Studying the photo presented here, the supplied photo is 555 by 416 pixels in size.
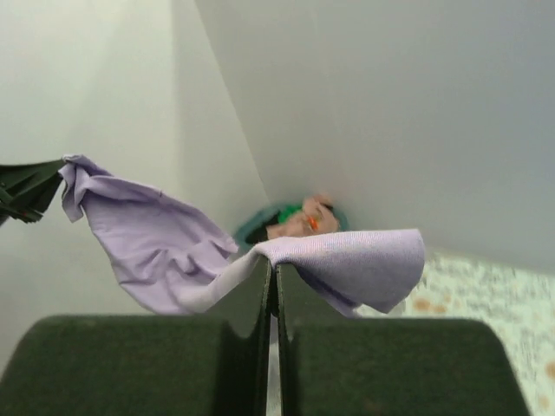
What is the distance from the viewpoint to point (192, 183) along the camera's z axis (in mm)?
1055

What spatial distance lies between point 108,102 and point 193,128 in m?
0.252

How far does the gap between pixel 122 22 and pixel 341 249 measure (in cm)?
95.4

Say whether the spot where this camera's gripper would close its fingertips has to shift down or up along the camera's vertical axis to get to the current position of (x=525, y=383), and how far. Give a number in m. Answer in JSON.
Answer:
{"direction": "down", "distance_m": 0.278}

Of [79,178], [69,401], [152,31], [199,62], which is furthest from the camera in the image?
[199,62]

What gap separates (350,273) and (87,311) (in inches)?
36.92

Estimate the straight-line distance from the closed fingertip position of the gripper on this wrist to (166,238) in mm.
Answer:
374

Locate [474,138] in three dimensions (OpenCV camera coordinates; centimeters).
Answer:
(41.5, -15.5, 71.1)

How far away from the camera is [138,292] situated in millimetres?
442

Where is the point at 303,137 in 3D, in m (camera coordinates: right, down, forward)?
(0.075, -0.223, 1.021)

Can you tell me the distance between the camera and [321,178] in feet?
3.513

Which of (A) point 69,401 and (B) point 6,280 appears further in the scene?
(B) point 6,280

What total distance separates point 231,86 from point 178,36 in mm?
212

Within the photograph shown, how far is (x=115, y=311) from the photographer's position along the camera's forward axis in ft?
3.064

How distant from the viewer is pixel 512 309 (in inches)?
27.80

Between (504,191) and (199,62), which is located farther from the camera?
(199,62)

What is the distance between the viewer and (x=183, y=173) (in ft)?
3.372

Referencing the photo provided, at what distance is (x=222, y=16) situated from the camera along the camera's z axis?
0.956m

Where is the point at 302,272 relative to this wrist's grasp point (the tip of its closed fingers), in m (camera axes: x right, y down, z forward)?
(0.011, 0.005, -0.013)

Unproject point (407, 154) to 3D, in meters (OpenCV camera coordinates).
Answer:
(0.317, -0.140, 0.833)

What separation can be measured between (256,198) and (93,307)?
2.058 feet

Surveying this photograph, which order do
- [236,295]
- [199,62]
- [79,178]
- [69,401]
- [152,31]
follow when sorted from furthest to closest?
[199,62], [152,31], [79,178], [236,295], [69,401]

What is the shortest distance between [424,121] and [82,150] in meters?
0.806

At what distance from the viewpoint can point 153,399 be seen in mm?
29

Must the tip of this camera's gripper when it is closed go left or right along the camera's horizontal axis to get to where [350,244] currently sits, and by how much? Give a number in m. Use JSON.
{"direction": "right", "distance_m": 0.031}

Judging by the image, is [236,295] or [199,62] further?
[199,62]

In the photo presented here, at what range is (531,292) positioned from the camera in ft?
2.383
